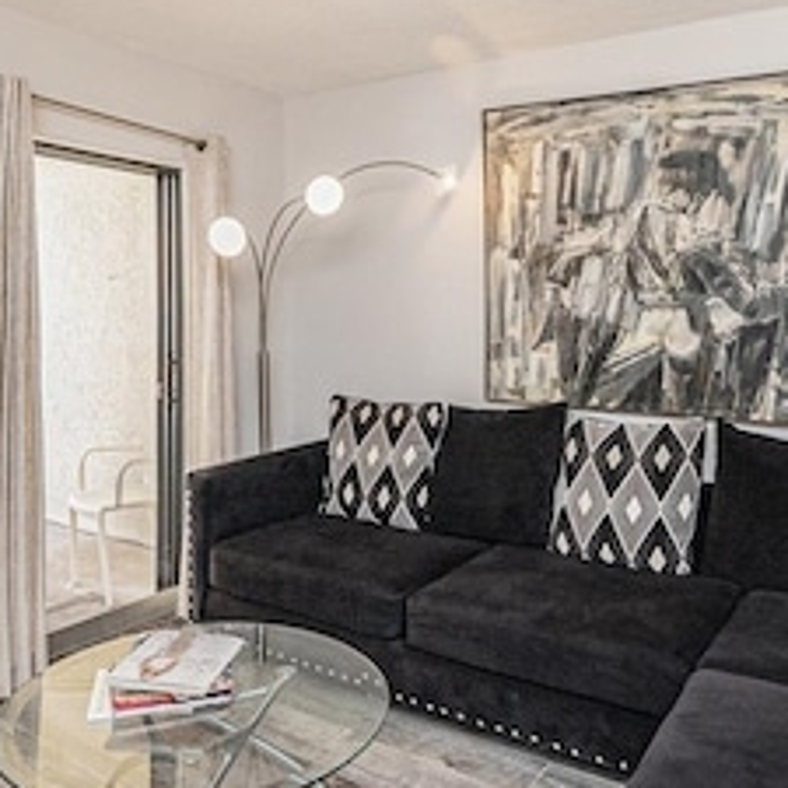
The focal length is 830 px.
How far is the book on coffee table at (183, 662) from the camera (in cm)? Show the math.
Endpoints: (105, 673), (224, 686)
True span ≈ 30.1 cm
Apparent span = √((224 - 105)² + (686 - 673)²) = 120 px
Distance from the camera = focal length · true span / apparent span = 830 · 30.1 / 120 = 208.2 cm
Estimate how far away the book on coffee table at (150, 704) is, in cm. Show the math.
Endpoints: (90, 694), (231, 703)
True span ≈ 33.1 cm
Apparent span = √((231 - 90)² + (703 - 694)²) = 141 px
Distance from the camera = focal length · true span / apparent span = 830 · 33.1 / 141 = 194.8 cm
